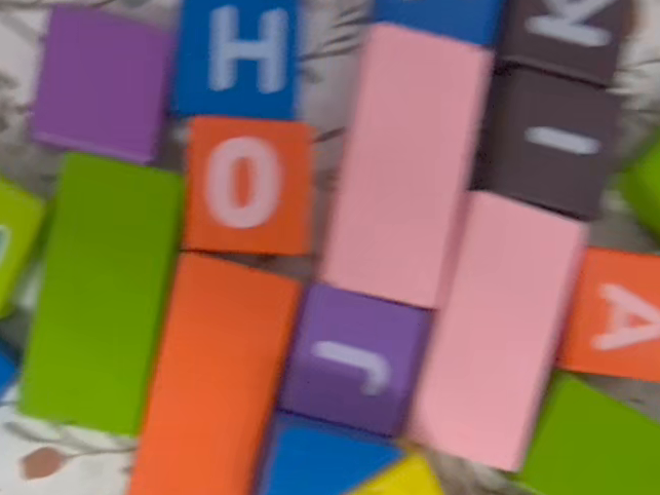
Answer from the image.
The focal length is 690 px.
Q: Say the depth of the green block at pixel <115, 223>.
A: 16.0 cm
Q: How far apart, point to point, are the pink bar at pixel <423, 77> and the green block at pixel <115, 223>?
A: 8.0 cm
Q: What width must the gripper clear to close on the green block at pixel <115, 223>?
A: 2.8 cm
Q: Grasp planning: width of the pink bar at pixel <423, 77>?
A: 3.1 cm
